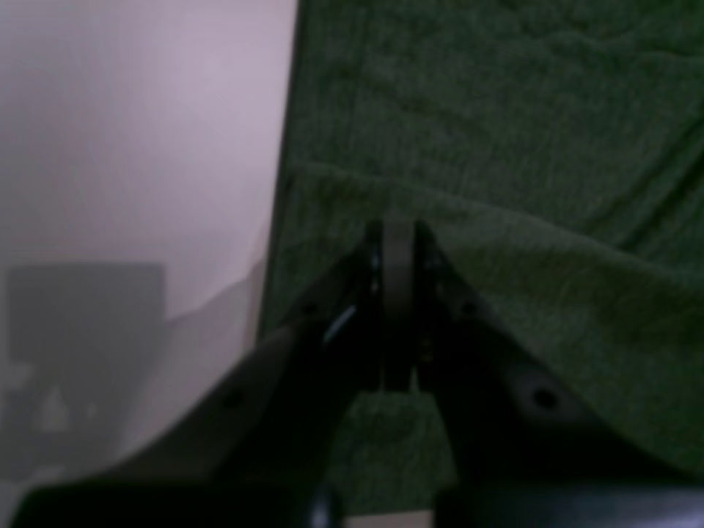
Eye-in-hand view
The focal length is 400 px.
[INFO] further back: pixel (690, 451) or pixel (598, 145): Pixel (690, 451)
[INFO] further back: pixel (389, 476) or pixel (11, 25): Pixel (389, 476)
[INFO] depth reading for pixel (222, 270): 0.15 metres
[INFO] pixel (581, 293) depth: 0.16 metres
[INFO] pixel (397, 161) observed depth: 0.15 metres
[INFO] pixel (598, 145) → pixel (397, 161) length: 0.09 metres
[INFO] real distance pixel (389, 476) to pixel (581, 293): 0.11 metres
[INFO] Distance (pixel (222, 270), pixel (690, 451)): 0.24 metres
